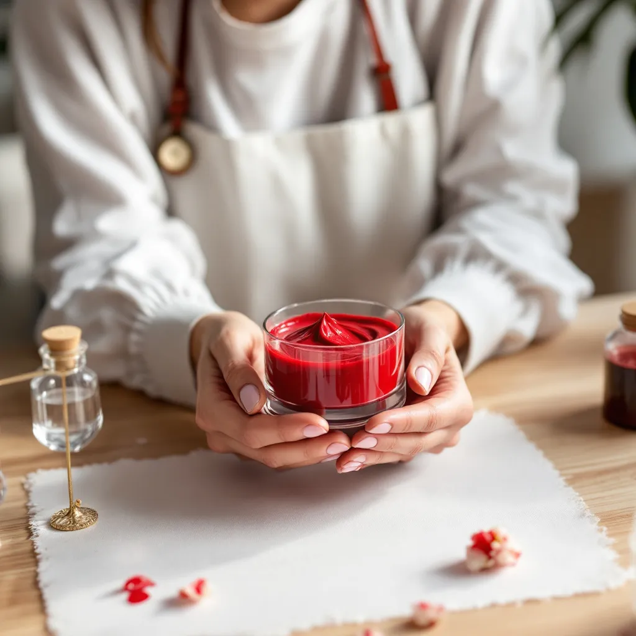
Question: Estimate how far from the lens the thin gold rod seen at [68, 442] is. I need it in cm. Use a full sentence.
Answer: From the viewpoint of this photo, the thin gold rod seen at [68, 442] is 81.1 centimeters away.

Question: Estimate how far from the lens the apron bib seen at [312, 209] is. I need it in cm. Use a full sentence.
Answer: From the viewpoint of this photo, the apron bib seen at [312, 209] is 113.9 centimeters away.

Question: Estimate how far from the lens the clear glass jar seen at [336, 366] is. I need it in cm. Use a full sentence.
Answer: From the viewpoint of this photo, the clear glass jar seen at [336, 366] is 80.0 centimeters away.

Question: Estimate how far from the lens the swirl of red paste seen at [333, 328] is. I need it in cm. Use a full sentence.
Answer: From the viewpoint of this photo, the swirl of red paste seen at [333, 328] is 82.5 centimeters away.

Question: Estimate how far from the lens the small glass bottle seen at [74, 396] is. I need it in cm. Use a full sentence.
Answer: From the viewpoint of this photo, the small glass bottle seen at [74, 396] is 82.4 centimeters away.

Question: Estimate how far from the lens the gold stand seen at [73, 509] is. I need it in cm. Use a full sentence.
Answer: From the viewpoint of this photo, the gold stand seen at [73, 509] is 83.2 centimeters away.

